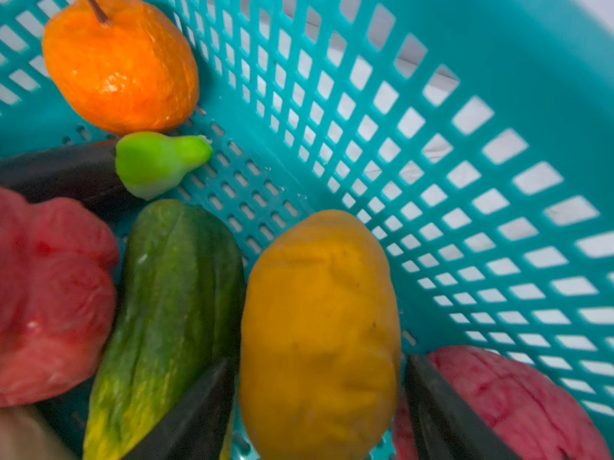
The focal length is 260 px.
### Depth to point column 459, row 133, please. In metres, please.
0.068 m

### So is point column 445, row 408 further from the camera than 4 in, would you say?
no

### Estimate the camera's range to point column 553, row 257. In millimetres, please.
71 mm

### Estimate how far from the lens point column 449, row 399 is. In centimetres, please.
7.1 cm

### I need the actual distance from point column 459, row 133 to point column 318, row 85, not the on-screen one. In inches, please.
2.1 in

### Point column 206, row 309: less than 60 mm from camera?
no

